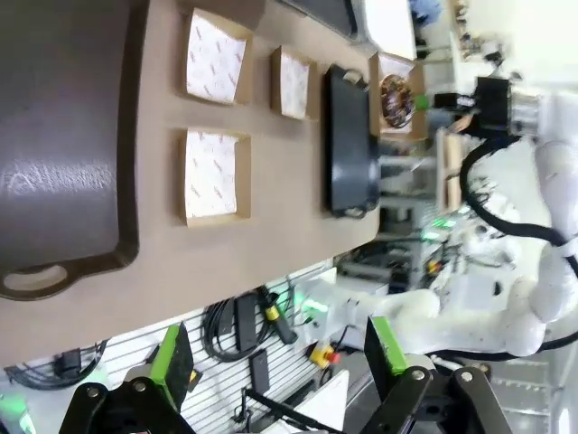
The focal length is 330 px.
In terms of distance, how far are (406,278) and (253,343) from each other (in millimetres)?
1808

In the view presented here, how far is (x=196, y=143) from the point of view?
47.6 cm

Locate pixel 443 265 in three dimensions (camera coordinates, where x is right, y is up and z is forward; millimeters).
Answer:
(1381, -394, 2678)

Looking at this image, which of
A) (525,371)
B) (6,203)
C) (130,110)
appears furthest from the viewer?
(525,371)

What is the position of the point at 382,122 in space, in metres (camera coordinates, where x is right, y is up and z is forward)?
(0.147, 0.155, 0.485)

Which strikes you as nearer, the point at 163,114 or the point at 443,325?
the point at 163,114

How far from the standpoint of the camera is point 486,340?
26.71 inches

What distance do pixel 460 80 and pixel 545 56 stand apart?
164.0 centimetres

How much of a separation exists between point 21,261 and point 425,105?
64.4 cm

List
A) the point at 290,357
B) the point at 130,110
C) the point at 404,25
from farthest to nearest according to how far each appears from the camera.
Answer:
the point at 404,25
the point at 290,357
the point at 130,110

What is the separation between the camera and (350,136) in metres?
0.861

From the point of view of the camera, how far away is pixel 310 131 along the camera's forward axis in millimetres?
712

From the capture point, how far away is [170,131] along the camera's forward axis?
438mm

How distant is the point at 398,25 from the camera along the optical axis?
4.122ft

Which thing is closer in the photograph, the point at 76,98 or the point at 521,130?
the point at 76,98

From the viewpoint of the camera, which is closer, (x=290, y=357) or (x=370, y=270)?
(x=290, y=357)

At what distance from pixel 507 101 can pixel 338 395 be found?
1.168 meters

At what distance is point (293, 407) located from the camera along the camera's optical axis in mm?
993

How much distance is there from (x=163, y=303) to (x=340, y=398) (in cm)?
102.4

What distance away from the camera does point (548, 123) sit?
15.35 inches

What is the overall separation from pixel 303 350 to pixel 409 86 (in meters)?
0.869

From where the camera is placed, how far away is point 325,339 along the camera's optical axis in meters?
1.060

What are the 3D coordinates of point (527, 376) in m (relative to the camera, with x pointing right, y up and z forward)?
(2.998, -1.949, 2.978)
